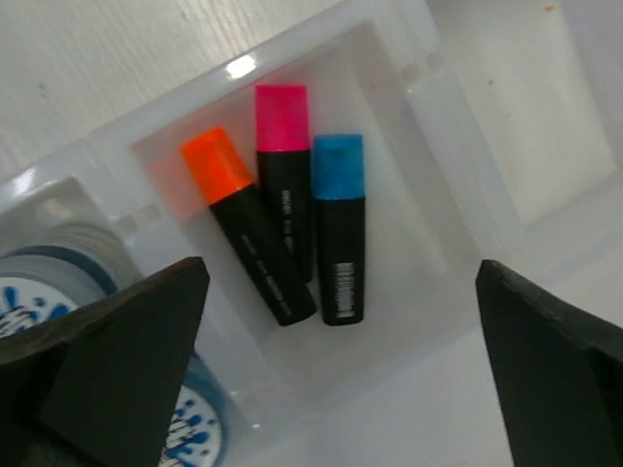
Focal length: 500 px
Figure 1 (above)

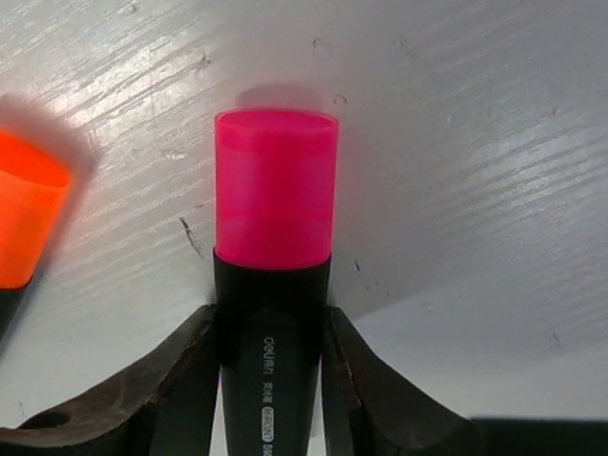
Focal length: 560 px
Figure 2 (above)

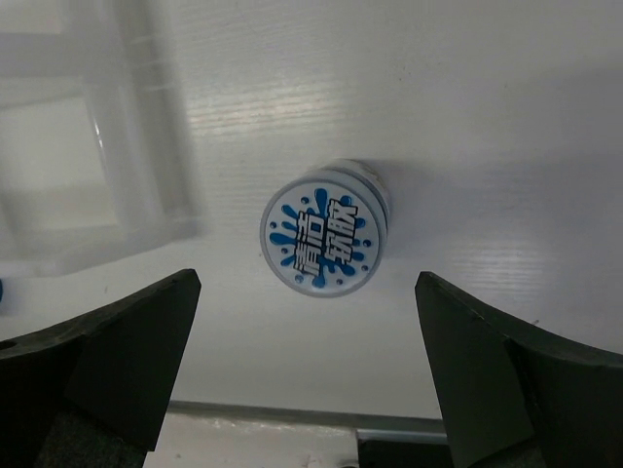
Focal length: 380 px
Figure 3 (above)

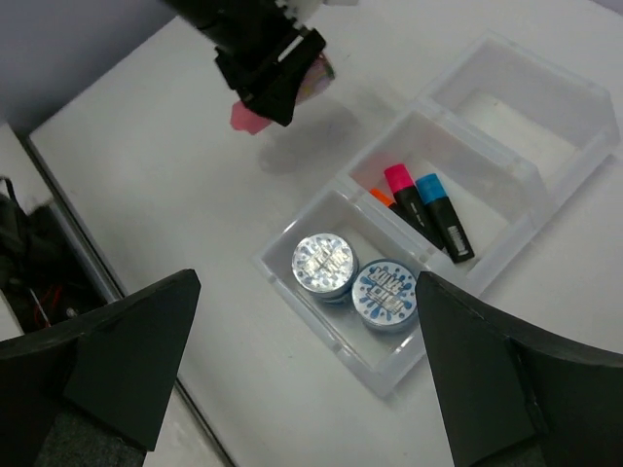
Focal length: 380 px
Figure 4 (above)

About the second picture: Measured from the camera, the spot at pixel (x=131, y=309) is 14.9 centimeters away.
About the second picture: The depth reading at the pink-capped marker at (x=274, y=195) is 11.6 centimeters.
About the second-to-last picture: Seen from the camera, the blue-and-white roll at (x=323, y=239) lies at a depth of 18.8 centimeters.
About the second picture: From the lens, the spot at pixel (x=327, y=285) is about 13.9 centimeters away.
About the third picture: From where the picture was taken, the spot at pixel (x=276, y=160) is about 25.3 centimeters away.
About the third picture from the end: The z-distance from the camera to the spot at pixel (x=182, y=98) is 12.3 centimeters.
